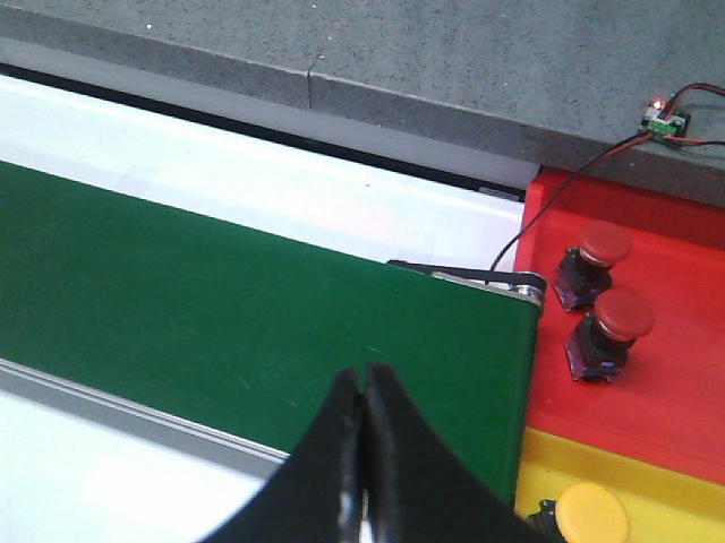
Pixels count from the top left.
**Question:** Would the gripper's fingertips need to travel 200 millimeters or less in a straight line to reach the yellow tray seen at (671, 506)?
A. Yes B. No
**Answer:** B.

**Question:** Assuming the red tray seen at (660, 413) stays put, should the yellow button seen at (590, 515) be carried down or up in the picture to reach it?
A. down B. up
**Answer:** B.

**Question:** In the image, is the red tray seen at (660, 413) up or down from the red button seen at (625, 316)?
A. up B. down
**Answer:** B.

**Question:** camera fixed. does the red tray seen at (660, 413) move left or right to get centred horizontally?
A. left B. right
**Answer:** A.

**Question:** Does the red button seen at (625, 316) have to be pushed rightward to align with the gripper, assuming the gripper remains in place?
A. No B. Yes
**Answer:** A.

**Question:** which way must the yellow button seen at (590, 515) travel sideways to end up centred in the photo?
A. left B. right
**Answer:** A.

